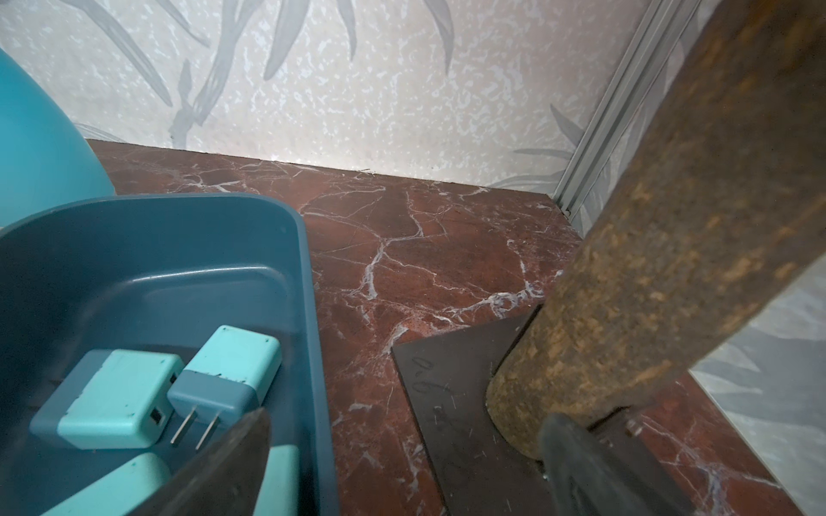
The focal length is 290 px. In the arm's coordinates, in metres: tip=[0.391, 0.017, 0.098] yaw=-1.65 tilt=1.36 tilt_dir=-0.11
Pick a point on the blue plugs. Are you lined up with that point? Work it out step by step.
Blue plugs: pixel (115, 397)
Where the gripper would land if lowered straight down: (382, 507)
Gap right in the picture: about -0.138 m
Gap up in the picture: about 0.029 m
Picture right, in the arm's axes = (cos(yaw), sin(yaw)) = (cos(-1.65), sin(-1.65)) = (-0.079, -0.997)
Picture up, in the arm's axes = (-sin(yaw), cos(yaw)) = (0.997, -0.079)
Move = gap right * picture right + gap up * picture up = -0.138 * (-0.079, -0.997) + 0.029 * (0.997, -0.079) = (0.040, 0.135) m
New position = tip + move = (0.391, 0.017) + (0.040, 0.135) = (0.431, 0.152) m
Distance to move = sqrt(0.040^2 + 0.135^2) = 0.141 m
Lined up (within 0.02 m)? 0.141 >= 0.02, so no
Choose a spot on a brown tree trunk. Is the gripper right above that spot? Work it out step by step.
Brown tree trunk: pixel (648, 267)
Where the gripper would land if lowered straight down: (382, 507)
Gap right in the picture: about 0.073 m
Gap up in the picture: about 0.030 m
Picture right, in the arm's axes = (cos(yaw), sin(yaw)) = (cos(-1.65), sin(-1.65)) = (-0.079, -0.997)
Picture up, in the arm's axes = (-sin(yaw), cos(yaw)) = (0.997, -0.079)
Move = gap right * picture right + gap up * picture up = 0.073 * (-0.079, -0.997) + 0.030 * (0.997, -0.079) = (0.024, -0.075) m
New position = tip + move = (0.391, 0.017) + (0.024, -0.075) = (0.415, -0.058) m
Distance to move = sqrt(0.024^2 + (-0.075)^2) = 0.079 m
Lined up (within 0.02 m)? 0.079 >= 0.02, so no
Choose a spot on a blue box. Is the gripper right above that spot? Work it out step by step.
Blue box: pixel (285, 251)
Where the gripper would land if lowered straight down: (382, 507)
Gap right in the picture: about -0.091 m
Gap up in the picture: about 0.144 m
Picture right, in the arm's axes = (cos(yaw), sin(yaw)) = (cos(-1.65), sin(-1.65)) = (-0.079, -0.997)
Picture up, in the arm's axes = (-sin(yaw), cos(yaw)) = (0.997, -0.079)
Move = gap right * picture right + gap up * picture up = -0.091 * (-0.079, -0.997) + 0.144 * (0.997, -0.079) = (0.151, 0.079) m
New position = tip + move = (0.391, 0.017) + (0.151, 0.079) = (0.542, 0.096) m
Distance to move = sqrt(0.151^2 + 0.079^2) = 0.170 m
Lined up (within 0.02 m)? 0.170 >= 0.02, so no
